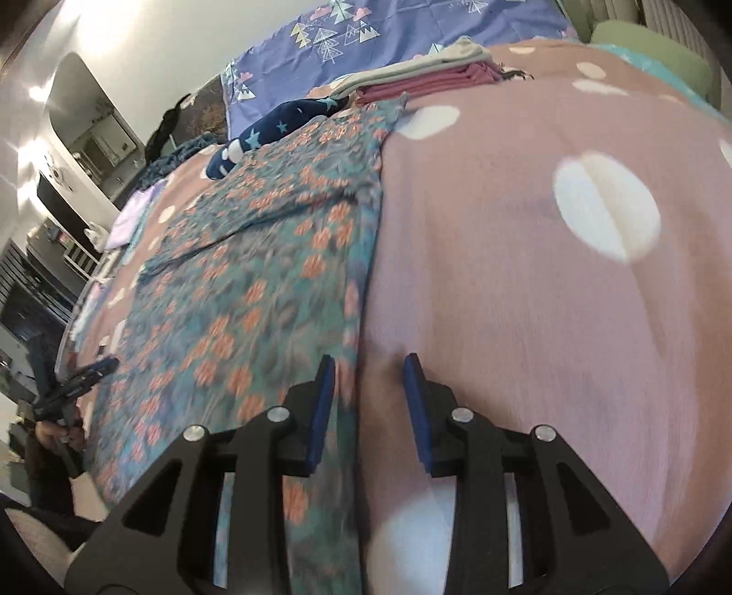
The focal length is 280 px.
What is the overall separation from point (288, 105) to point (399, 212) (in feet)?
1.465

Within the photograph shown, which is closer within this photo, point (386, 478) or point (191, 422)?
point (386, 478)

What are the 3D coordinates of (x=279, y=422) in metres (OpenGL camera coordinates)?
(-0.025, -0.039, -0.073)

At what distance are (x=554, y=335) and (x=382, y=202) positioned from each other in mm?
134

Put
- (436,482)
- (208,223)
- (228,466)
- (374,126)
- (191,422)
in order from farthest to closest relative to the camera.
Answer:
(208,223)
(374,126)
(191,422)
(436,482)
(228,466)

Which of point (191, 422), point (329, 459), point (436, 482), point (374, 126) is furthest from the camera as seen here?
point (374, 126)

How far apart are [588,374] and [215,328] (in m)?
0.235

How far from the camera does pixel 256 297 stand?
19.6 cm

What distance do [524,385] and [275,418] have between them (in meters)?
0.090

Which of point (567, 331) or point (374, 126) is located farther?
point (374, 126)

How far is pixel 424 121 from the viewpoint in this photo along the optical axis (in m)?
0.231

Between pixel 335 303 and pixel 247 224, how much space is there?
169mm

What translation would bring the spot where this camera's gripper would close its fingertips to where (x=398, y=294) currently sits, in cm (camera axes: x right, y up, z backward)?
(1.5, 3.4, -1.0)

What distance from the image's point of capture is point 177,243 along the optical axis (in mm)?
350

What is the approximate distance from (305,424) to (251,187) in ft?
1.117

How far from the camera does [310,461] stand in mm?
65

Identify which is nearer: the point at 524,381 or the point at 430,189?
the point at 524,381

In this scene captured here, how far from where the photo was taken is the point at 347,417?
113 mm

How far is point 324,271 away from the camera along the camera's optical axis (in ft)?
0.585

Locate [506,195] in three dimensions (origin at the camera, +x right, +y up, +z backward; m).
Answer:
(0.081, 0.054, -0.142)

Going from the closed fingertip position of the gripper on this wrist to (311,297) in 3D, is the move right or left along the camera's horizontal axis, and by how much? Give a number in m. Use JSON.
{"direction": "left", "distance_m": 0.035}

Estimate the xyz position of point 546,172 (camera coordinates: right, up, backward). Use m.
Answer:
(0.110, 0.071, -0.134)

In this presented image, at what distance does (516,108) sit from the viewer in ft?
0.591

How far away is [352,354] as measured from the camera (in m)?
0.128

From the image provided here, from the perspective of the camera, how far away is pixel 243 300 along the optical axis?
19.9cm

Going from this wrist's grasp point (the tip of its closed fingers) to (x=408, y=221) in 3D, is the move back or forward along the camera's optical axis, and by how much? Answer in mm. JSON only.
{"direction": "forward", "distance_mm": 34}

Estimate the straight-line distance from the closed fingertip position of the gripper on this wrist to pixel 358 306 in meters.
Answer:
0.031
